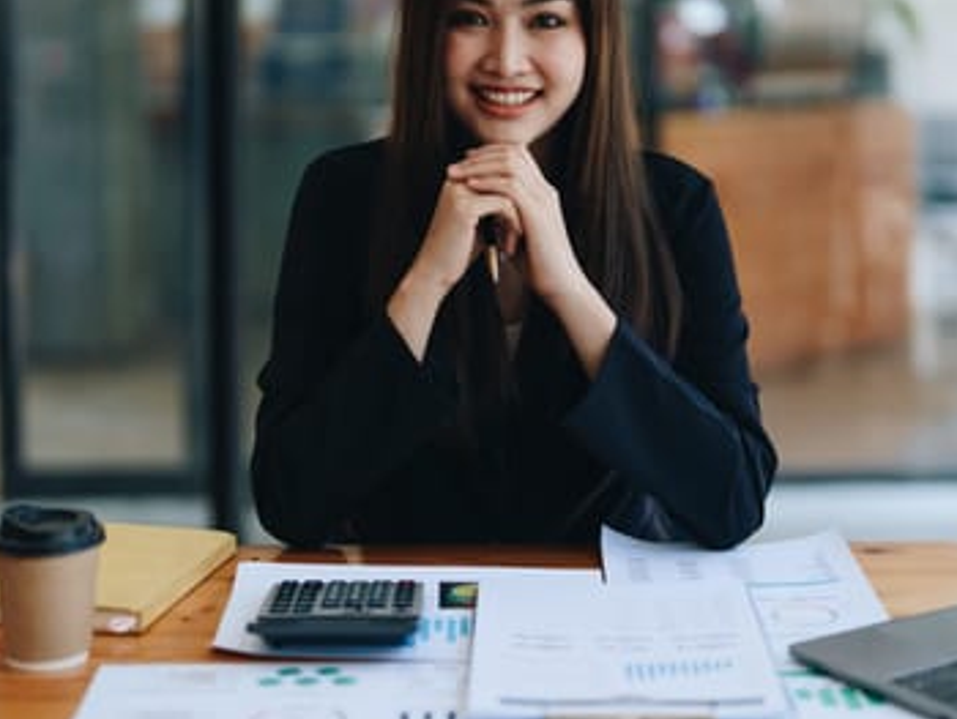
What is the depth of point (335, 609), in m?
1.39
